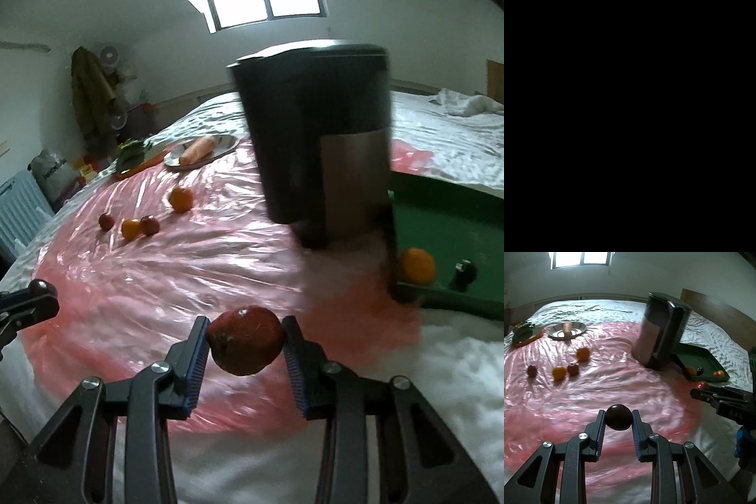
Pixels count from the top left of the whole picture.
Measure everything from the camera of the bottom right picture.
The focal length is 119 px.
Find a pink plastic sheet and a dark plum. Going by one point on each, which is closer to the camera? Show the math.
Pink plastic sheet: at (587, 391), depth ≈ 25.2 cm
Dark plum: at (618, 416), depth ≈ 10.4 cm
Depths: 10.4 < 25.2
Answer: dark plum
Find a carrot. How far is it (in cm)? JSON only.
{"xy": [567, 329], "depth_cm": 41.6}
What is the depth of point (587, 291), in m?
1.445
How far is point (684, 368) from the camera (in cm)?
34.4
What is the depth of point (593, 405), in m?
0.226
